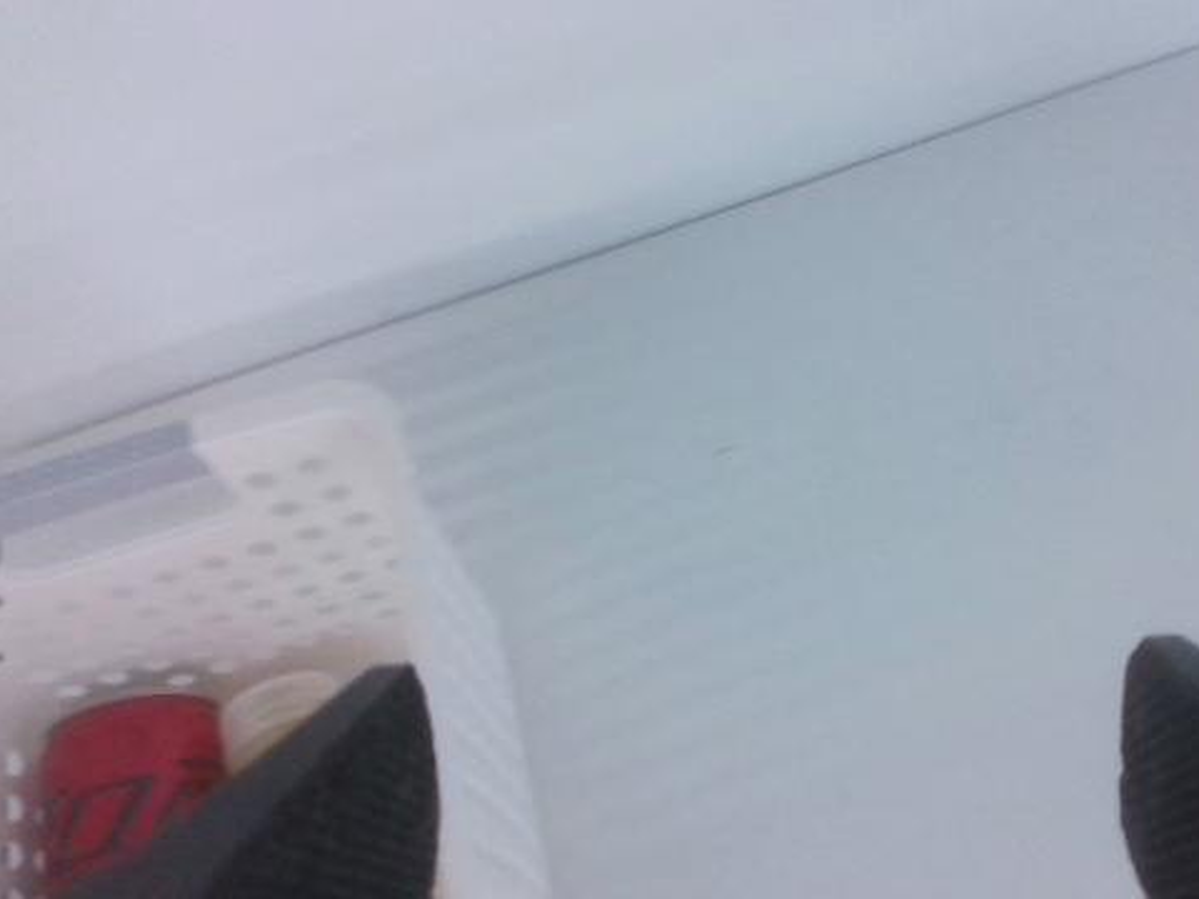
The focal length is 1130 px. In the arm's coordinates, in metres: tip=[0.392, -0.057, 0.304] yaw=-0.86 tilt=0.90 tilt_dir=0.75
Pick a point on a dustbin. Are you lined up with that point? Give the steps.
Dustbin: pixel (328, 475)
Spot straight below the gripper: below the picture
Gap right in the picture ≈ -0.133 m
Gap up in the picture ≈ 0.125 m
Picture right, in the arm's axes = (cos(yaw), sin(yaw)) = (cos(-0.86), sin(-0.86)) = (0.652, -0.758)
Picture up, in the arm's axes = (-sin(yaw), cos(yaw)) = (0.758, 0.652)
Move = gap right × picture right + gap up × picture up = -0.133 × (0.652, -0.758) + 0.125 × (0.758, 0.652) = (0.008, 0.182) m
Goal = tip + move = (0.392, -0.057) + (0.008, 0.182) = (0.400, 0.125) m
Distance to move = √(0.008² + 0.182²) = 0.182 m
Lined up (within 0.02 m)? 0.182 ≥ 0.02, so no
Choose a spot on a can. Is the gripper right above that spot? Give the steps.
Can: pixel (126, 765)
Spot straight below the gripper: below the picture
Gap right in the picture ≈ -0.227 m
Gap up in the picture ≈ 0.071 m
Picture right, in the arm's axes = (cos(yaw), sin(yaw)) = (cos(-0.86), sin(-0.86)) = (0.652, -0.758)
Picture up, in the arm's axes = (-sin(yaw), cos(yaw)) = (0.758, 0.652)
Move = gap right × picture right + gap up × picture up = -0.227 × (0.652, -0.758) + 0.071 × (0.758, 0.652) = (-0.094, 0.218) m
Goal = tip + move = (0.392, -0.057) + (-0.094, 0.218) = (0.298, 0.161) m
Distance to move = √((-0.094)² + 0.218²) = 0.237 m
Lined up (within 0.02 m)? 0.237 ≥ 0.02, so no
